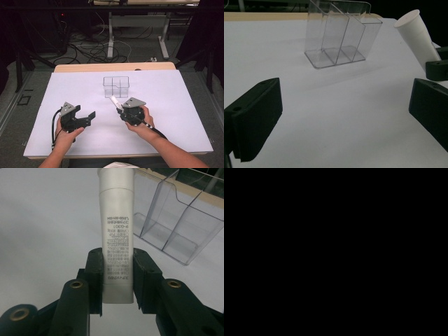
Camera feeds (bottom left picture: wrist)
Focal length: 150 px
Q: depth of the white tube at (116, 231)
A. 8.1 cm
B. 4.1 cm
A: A.
Q: How far is pixel (105, 278) from where the picture was taken?
A. 5.1 cm
B. 8.3 cm
A: B.
Q: How far off is pixel (29, 295) from whoever took this picture?
A. 32.4 cm
B. 9.7 cm
C. 17.7 cm
D. 5.3 cm
A: C.
Q: I need to know which of pixel (115, 239) and pixel (154, 259) is farther from the camera.
A. pixel (115, 239)
B. pixel (154, 259)
A: B.
